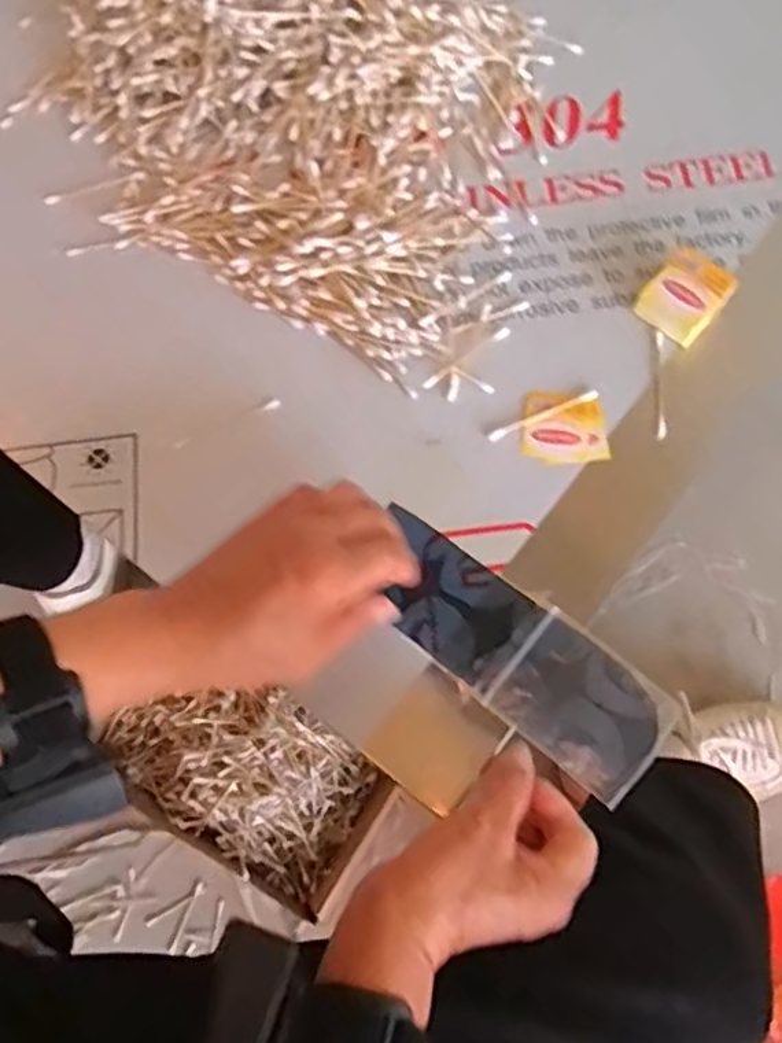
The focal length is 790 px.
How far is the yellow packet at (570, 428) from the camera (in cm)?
48.3
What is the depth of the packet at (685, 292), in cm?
49.5
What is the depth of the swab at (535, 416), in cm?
48.3
